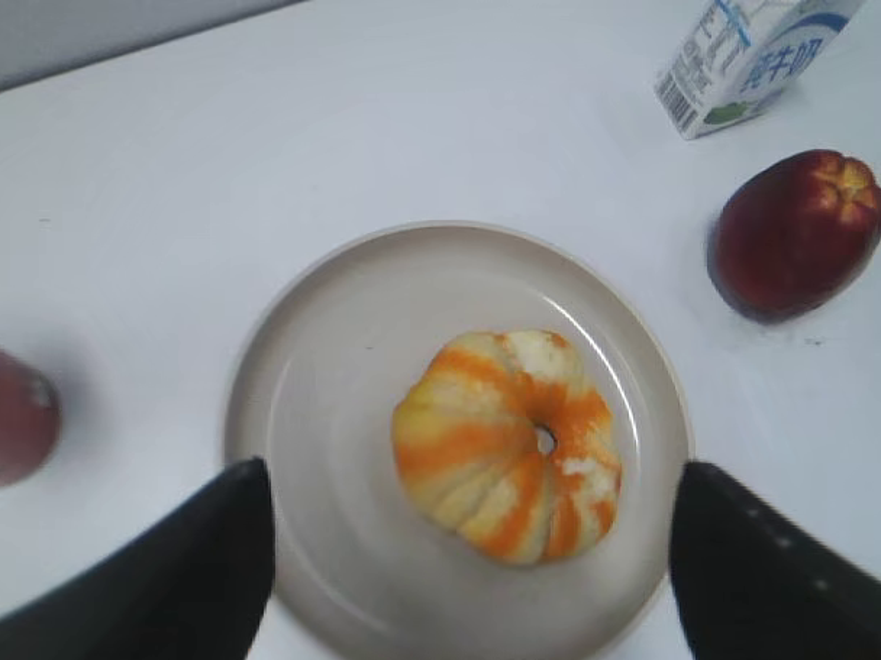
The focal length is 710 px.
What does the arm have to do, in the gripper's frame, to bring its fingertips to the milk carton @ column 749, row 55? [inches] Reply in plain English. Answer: To get to the milk carton: 5.9 inches to the right, 2.9 inches up and 12.1 inches forward.
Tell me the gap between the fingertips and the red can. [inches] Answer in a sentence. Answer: It measures 10.9 inches.
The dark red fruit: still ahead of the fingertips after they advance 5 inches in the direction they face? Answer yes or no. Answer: Yes.
